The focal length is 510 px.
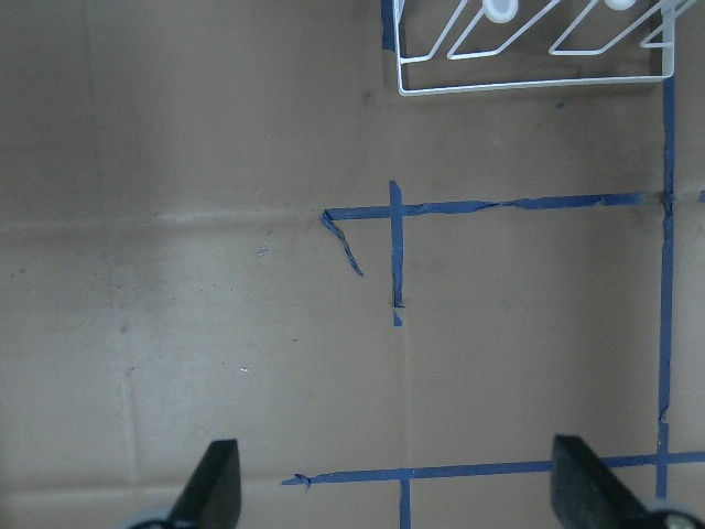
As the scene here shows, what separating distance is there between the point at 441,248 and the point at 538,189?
9.8cm

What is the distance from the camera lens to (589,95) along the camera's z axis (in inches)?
17.24

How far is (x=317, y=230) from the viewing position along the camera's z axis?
44.8cm

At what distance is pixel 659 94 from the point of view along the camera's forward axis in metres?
0.44

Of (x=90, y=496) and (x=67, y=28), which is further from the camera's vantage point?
(x=90, y=496)

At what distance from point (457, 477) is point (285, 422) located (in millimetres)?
167

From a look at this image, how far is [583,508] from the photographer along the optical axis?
0.12 metres

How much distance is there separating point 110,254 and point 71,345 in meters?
0.09

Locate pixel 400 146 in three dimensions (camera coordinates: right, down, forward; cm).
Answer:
(3.9, -10.2, 44.1)

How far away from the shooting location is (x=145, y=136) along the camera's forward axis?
0.44 m

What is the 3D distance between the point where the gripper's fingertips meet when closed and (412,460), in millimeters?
336

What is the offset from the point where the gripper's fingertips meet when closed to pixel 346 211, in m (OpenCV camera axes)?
(-0.019, -0.104, 0.286)

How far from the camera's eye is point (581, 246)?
452 mm

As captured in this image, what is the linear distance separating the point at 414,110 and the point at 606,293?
235 mm

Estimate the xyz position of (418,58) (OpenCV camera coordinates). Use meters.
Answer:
(0.053, -0.172, 0.428)

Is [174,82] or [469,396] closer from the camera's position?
[174,82]

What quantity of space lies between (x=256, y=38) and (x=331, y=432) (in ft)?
1.15

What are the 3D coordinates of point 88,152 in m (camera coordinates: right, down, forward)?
(-0.228, -0.096, 0.438)

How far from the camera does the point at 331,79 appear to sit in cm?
43.4

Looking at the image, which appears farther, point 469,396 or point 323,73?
point 469,396

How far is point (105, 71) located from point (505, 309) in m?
0.40

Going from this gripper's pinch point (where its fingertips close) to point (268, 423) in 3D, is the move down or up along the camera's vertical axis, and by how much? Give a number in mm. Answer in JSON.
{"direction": "down", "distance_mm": 87}

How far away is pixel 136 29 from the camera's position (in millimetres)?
427

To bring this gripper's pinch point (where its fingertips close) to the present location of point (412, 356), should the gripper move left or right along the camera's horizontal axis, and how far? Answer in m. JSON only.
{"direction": "right", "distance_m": 0.040}

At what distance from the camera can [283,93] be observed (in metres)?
0.43
